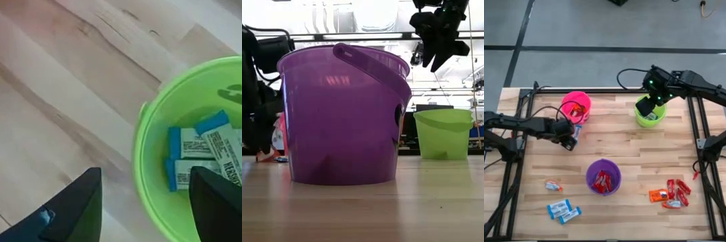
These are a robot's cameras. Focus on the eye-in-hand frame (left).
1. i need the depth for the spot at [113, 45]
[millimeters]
Estimated at 345 millimeters.
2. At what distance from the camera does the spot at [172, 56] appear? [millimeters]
Roughly 334 millimeters from the viewpoint.
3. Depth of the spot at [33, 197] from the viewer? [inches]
It's 13.4 inches away.
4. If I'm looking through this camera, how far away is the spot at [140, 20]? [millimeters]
343 millimeters, roughly.
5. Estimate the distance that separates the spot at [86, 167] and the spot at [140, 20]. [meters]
roughly 0.173 meters
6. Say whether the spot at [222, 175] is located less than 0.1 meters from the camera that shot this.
No.
